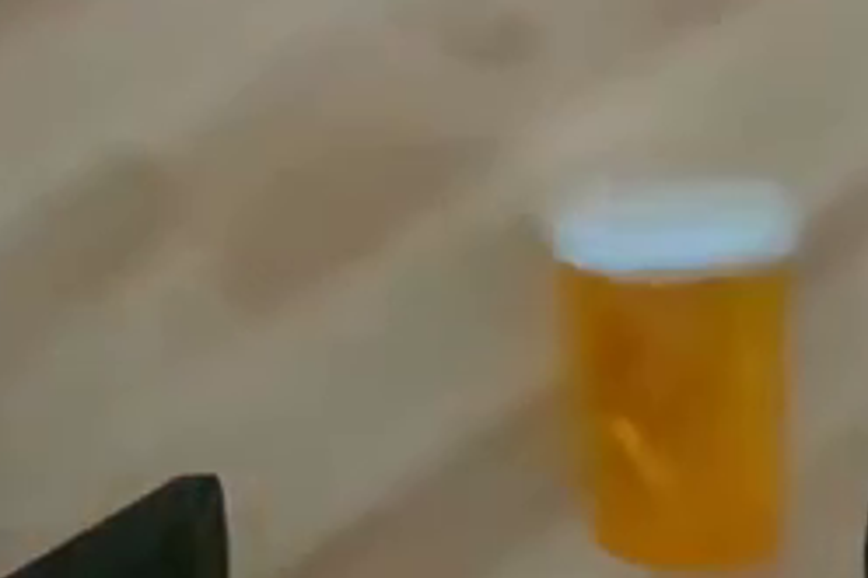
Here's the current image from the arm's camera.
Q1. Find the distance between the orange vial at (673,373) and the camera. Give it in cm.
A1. 22.7 cm

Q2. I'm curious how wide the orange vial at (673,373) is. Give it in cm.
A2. 4.6 cm

